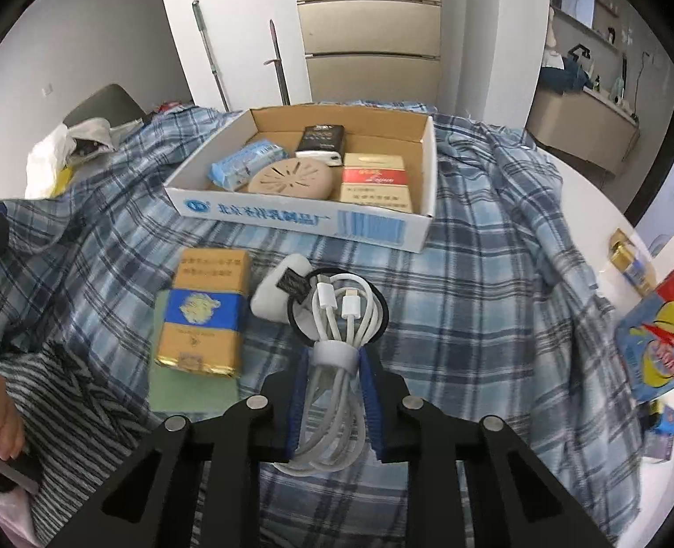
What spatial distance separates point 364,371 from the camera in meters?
0.100

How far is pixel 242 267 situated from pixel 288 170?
126 millimetres

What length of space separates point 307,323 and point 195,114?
48.1 centimetres

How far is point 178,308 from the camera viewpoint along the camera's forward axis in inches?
6.08

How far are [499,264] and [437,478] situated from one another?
0.622 feet

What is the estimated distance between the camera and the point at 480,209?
0.226m

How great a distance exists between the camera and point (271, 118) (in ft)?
1.038

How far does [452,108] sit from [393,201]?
1637mm

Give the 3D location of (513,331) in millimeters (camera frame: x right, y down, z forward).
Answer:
(123, 39, 156)

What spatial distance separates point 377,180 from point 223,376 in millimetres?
190

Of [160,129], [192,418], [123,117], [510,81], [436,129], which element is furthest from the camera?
[510,81]

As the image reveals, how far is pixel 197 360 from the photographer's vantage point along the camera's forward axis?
0.141 metres

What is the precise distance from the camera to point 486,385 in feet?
0.467

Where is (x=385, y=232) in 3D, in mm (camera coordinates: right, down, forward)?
(35, -30, 194)

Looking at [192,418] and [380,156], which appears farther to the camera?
[380,156]

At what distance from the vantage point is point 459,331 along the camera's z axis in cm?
16.7

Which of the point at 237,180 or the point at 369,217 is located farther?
the point at 237,180

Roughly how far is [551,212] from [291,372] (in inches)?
9.18

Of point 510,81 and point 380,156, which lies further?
point 510,81

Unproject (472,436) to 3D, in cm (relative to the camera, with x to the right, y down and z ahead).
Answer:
(4.1, 4.8, 6.2)

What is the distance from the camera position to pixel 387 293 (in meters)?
0.186

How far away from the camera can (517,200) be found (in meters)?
0.199

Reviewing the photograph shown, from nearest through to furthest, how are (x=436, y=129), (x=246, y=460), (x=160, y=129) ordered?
(x=246, y=460), (x=436, y=129), (x=160, y=129)
